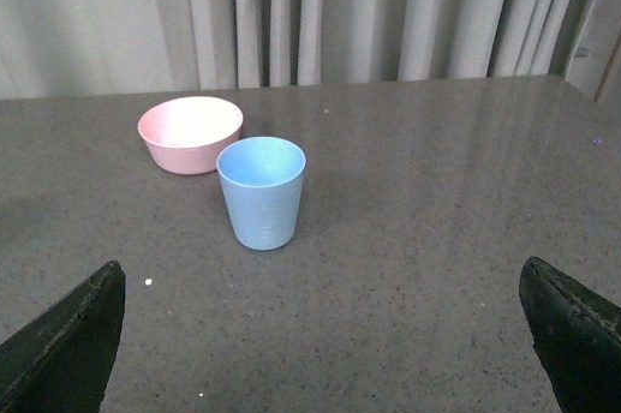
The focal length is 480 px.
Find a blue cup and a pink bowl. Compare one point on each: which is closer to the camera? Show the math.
Blue cup: pixel (261, 171), depth: about 45.1 cm
Pink bowl: pixel (186, 132), depth: about 59.6 cm
Comparison: 45.1 < 59.6
Answer: blue cup
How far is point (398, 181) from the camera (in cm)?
51.9
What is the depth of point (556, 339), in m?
0.087
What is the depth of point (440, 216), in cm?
46.8
